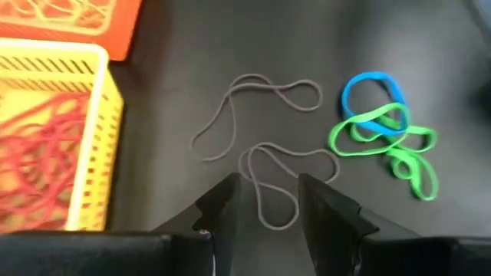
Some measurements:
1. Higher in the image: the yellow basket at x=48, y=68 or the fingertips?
the yellow basket at x=48, y=68
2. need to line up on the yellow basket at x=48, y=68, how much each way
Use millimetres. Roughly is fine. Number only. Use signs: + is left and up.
+148, +44
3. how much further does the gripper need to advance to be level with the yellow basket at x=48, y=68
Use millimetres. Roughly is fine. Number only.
80
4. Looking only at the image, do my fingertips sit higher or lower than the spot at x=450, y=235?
higher
